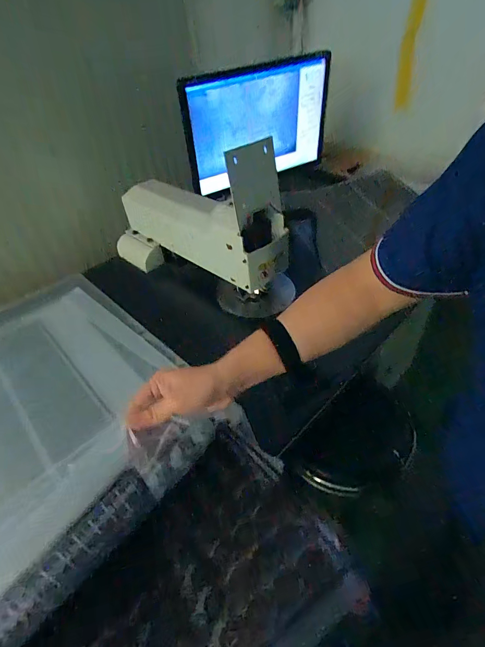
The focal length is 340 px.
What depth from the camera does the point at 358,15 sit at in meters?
0.921

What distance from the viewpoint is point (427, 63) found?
1154mm

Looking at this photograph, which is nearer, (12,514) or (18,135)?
(12,514)

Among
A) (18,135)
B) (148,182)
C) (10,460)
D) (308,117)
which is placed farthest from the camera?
(308,117)

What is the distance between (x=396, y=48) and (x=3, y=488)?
147.7 cm

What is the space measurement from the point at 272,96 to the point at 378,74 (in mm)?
423

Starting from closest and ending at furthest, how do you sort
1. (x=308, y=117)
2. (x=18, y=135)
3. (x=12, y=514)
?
(x=12, y=514), (x=18, y=135), (x=308, y=117)

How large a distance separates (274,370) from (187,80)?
737mm

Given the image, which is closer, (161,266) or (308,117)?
(161,266)

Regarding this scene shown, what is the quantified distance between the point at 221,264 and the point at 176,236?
15.0cm

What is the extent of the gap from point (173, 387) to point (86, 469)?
0.236m

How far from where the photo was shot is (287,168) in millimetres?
1111

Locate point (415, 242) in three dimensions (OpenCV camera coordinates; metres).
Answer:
(0.180, -0.084, 0.357)

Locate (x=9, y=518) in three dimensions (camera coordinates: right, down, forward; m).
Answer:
(-0.307, 0.257, 0.453)

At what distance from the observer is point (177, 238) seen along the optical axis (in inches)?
32.00

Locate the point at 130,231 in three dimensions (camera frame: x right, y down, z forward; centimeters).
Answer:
(-32.1, -26.3, 98.3)

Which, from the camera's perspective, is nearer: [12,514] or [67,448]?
[12,514]

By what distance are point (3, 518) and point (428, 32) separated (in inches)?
63.94

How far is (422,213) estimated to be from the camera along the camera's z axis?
351 mm

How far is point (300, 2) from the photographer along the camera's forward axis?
3.521 ft

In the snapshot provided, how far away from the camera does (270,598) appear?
1.029ft

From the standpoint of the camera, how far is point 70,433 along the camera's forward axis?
0.551 meters

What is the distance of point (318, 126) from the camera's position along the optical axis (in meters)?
1.075
